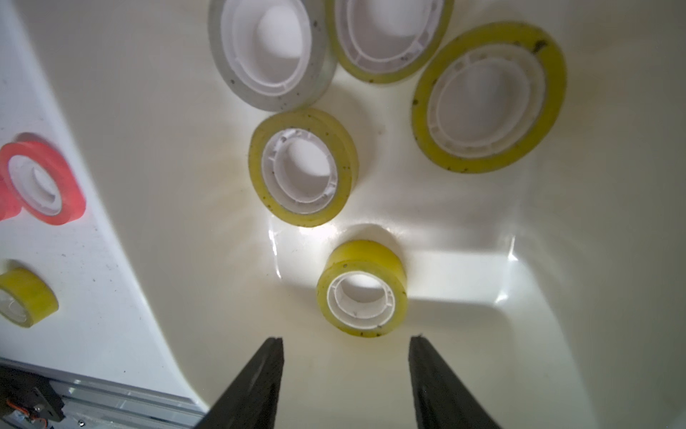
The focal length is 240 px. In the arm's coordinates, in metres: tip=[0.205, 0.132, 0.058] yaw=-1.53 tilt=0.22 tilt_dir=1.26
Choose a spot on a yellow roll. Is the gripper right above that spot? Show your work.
Yellow roll: at (363, 261)
Going straight down, the gripper lands at: (361, 274)
Error right in the image ≈ 0.003 m
Error up in the image ≈ 0.018 m
Image right, in the arm's axes = (cos(yaw), sin(yaw)) = (cos(-1.53), sin(-1.53)) = (0.041, -0.999)
Image up, in the arm's axes = (-sin(yaw), cos(yaw)) = (0.999, 0.041)
Move = error right * image right + error up * image up = 0.003 * (0.041, -0.999) + 0.018 * (0.999, 0.041) = (0.018, -0.002) m
Target = tip + move = (0.205, 0.132) + (0.018, -0.002) = (0.223, 0.130) m
Distance to move = sqrt(0.018^2 + (-0.002)^2) = 0.018 m
Lined up (within 0.02 m)? 0.018 < 0.02, so yes
